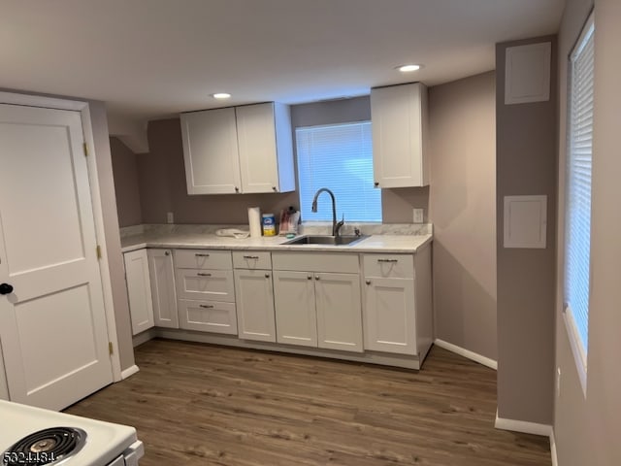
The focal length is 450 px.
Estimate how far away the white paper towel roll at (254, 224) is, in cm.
432.8
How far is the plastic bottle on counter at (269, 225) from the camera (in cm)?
429.3
